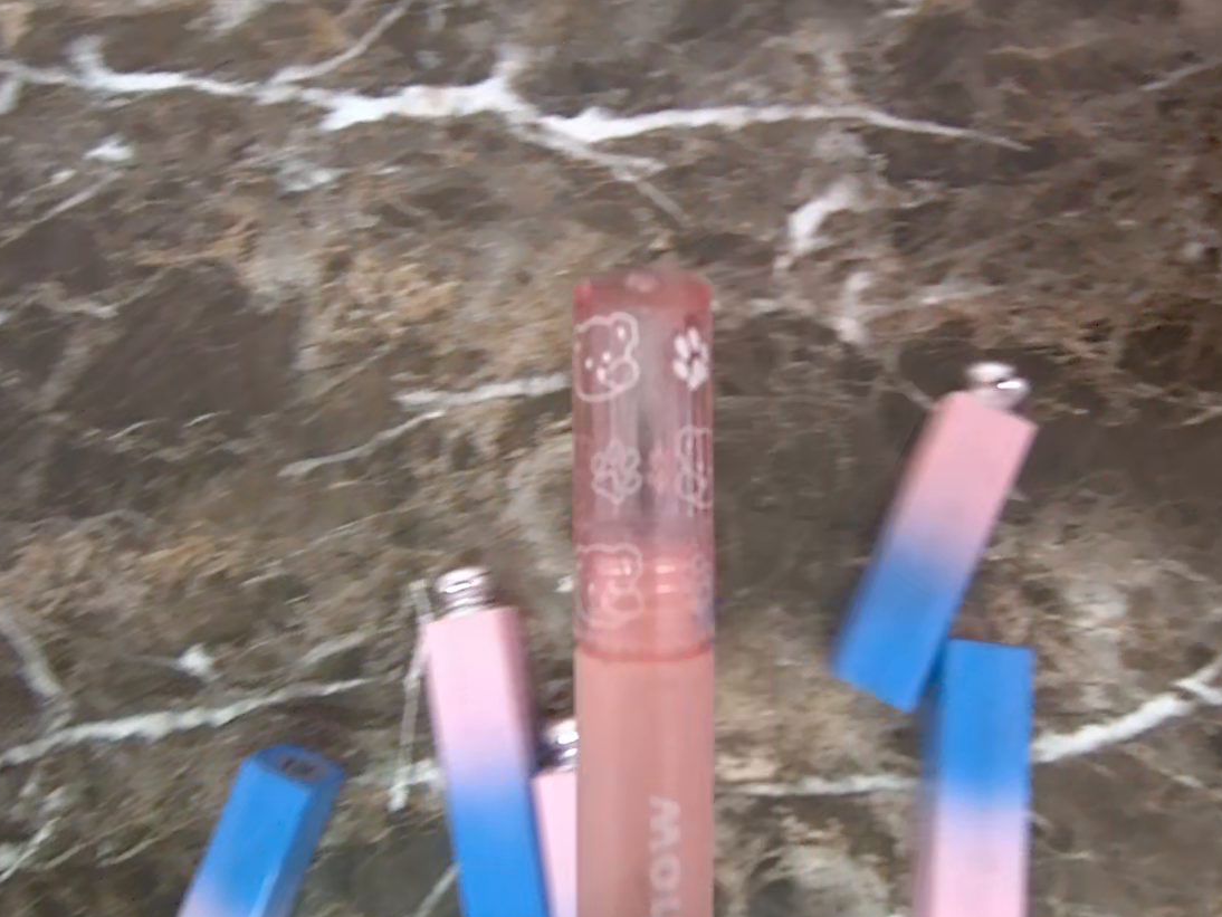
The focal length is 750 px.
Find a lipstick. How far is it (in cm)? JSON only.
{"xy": [624, 683], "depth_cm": 8.0}
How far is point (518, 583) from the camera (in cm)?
20.1
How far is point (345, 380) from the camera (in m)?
0.211
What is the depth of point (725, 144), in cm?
21.0
